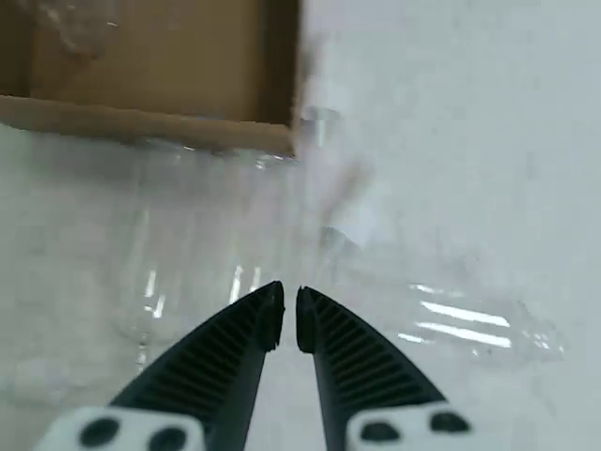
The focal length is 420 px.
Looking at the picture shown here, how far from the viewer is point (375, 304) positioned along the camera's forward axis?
227 mm

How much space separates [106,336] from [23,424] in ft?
0.21

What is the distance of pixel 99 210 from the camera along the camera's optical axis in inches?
8.89

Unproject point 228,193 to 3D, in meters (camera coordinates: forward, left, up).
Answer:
(0.227, 0.043, 0.018)

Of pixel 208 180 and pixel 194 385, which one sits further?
pixel 208 180

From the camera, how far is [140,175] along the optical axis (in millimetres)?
226

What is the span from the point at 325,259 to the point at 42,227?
151 mm

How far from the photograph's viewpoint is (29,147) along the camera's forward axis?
0.23m

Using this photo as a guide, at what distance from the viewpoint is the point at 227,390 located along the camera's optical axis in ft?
0.29

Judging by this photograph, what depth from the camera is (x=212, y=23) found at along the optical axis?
234 millimetres

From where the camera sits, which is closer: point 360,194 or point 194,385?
point 194,385

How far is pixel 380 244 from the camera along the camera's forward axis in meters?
0.23

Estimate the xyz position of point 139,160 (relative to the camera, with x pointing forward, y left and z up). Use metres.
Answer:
(0.226, 0.090, 0.035)

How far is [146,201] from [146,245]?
24 millimetres

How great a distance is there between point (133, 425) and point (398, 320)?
0.17 meters

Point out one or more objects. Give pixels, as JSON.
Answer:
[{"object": "clear bottle", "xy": [466, 325]}]

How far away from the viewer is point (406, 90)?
0.750 feet
